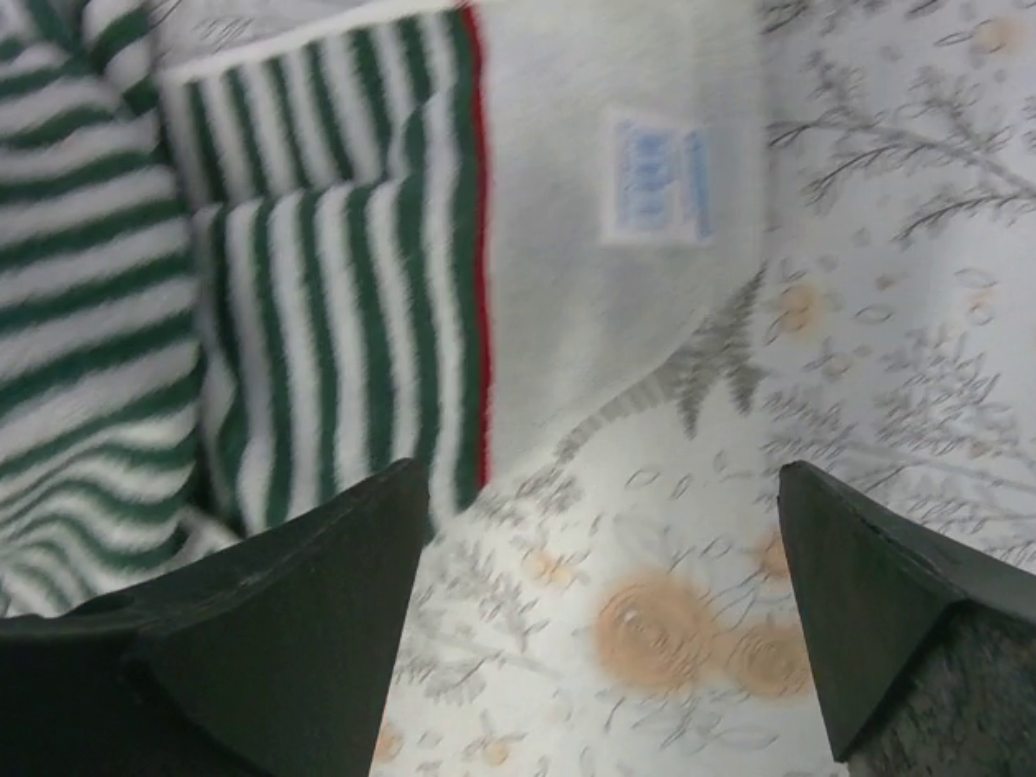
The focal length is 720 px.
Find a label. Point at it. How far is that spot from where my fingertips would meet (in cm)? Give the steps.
Where the fingertips would meet: pixel (600, 474), depth ≈ 14.9 cm
Label: pixel (658, 147), depth ≈ 21.9 cm
Ahead = object depth - fingertip depth = 21.9 - 14.9 = 7.0 cm
Right of the fingertips ≈ 1.7 cm
Down from the fingertips ≈ -9.2 cm
Total distance = sqrt(ahead^2 + right^2 + down^2) = sqrt(7.0^2 + 1.7^2 + (-9.2)^2) = 11.7 cm
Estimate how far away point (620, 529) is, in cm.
24.5
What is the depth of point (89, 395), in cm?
17.6
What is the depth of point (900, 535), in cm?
10.0
